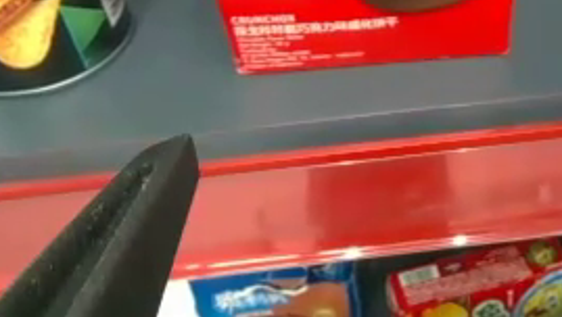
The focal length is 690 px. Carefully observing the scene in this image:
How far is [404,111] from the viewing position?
8.60 inches

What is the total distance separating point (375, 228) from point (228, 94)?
6.7cm

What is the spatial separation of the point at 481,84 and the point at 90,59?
0.135 m

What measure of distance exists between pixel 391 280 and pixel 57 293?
1.538 ft

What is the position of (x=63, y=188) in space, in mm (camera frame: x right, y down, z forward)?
(-65, 10, 224)

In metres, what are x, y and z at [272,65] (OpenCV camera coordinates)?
(-0.002, -0.031, 0.238)

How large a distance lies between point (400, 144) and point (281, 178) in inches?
1.55

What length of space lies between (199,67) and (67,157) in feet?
0.175

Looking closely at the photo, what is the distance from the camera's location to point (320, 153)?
0.715ft

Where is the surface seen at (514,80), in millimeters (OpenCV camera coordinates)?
(78, -26, 219)

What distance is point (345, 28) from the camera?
0.225 metres

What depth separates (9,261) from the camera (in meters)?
0.235

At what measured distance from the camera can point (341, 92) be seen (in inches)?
9.03

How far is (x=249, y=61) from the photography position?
238 mm

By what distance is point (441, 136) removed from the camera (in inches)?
8.42

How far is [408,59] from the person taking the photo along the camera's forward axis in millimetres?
233

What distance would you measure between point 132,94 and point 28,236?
0.187 ft

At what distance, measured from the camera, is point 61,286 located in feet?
0.320
